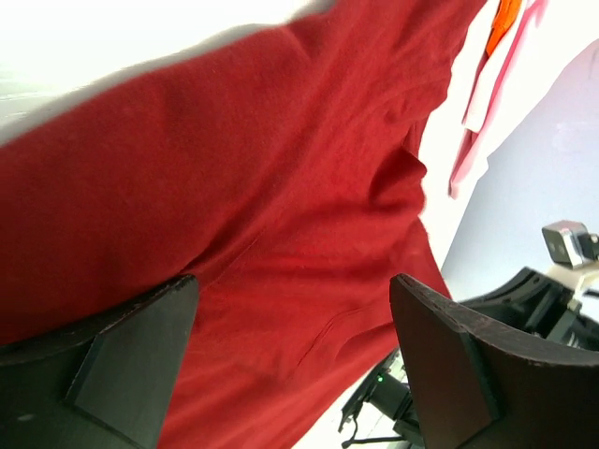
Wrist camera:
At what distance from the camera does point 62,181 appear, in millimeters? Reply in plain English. In camera coordinates, point 62,181 has a depth of 92 millimeters.
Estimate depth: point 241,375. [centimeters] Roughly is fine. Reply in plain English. Point 241,375 is at a depth of 20 centimeters.
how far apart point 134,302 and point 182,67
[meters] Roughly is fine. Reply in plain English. The straight-line distance between point 134,302 and point 182,67 is 0.07 meters.
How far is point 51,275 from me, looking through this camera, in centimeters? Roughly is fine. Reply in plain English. Point 51,275 is at a depth of 10 centimeters.
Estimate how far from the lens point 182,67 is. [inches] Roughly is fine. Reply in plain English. Point 182,67 lies at roughly 4 inches from the camera.
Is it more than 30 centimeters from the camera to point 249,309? no
